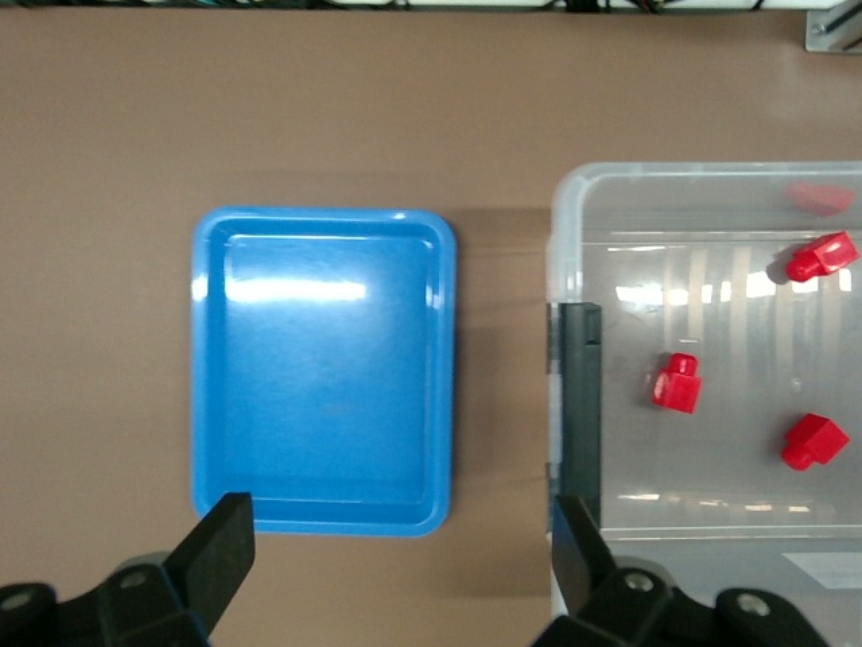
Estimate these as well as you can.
Query: Which is physically smaller: the blue tray seen at (325,306), or the red block seen at (815,441)?
Result: The red block
Query: Would a person carrying the blue tray seen at (325,306) over to the red block seen at (815,441) have to move it toward the right or the left side of the photo?
Result: Right
